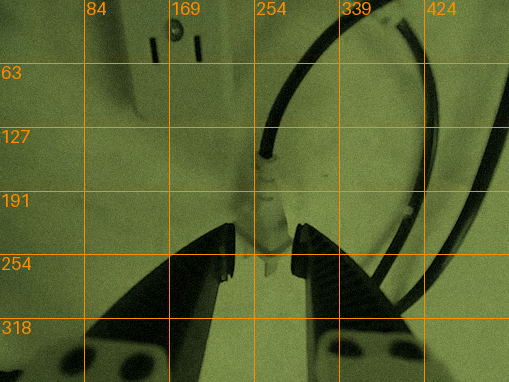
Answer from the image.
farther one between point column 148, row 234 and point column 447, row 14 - Point column 148, row 234
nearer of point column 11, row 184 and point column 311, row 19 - Point column 311, row 19
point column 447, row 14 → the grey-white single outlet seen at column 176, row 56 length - 9 centimeters
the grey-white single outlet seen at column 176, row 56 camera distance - 10 centimeters
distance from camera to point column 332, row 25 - 10 centimeters
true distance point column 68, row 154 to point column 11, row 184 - 3 centimeters
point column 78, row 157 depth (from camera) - 13 centimeters
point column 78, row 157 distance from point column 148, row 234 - 4 centimeters
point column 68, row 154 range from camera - 13 centimeters
